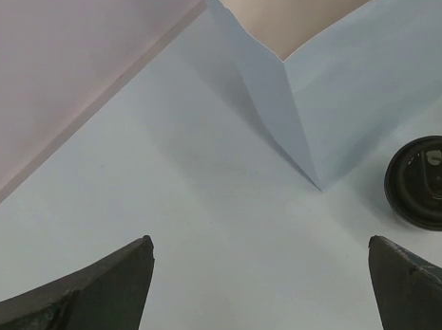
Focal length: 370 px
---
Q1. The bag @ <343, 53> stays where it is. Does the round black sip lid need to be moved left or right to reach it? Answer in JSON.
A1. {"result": "left"}

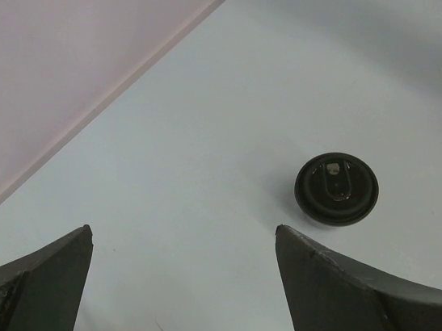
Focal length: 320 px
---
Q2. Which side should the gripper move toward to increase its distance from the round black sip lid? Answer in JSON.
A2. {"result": "left"}

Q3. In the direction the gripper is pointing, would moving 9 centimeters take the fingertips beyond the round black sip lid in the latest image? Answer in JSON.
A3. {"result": false}

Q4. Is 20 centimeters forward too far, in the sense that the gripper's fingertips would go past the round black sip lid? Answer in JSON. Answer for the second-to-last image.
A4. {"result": true}

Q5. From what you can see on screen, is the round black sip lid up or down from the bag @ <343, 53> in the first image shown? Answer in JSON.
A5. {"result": "down"}

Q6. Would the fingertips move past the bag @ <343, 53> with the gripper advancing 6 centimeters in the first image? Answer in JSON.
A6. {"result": false}

